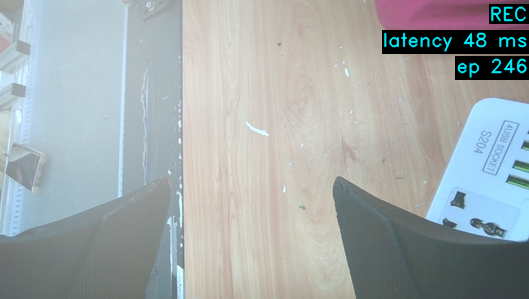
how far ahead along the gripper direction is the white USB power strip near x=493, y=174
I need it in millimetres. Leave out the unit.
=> 12
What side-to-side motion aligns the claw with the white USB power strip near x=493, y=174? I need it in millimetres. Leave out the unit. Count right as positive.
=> 147
